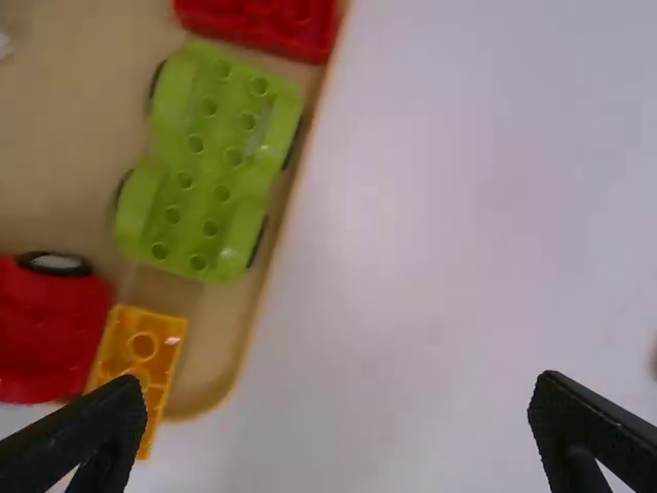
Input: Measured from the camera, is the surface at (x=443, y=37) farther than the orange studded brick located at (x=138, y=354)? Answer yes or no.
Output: Yes
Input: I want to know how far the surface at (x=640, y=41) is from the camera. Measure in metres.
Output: 0.230 metres
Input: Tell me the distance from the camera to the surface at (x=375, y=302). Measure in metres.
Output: 0.223 metres
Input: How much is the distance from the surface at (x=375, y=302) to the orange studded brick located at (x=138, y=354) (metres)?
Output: 0.120 metres
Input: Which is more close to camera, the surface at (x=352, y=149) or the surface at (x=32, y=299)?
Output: The surface at (x=32, y=299)
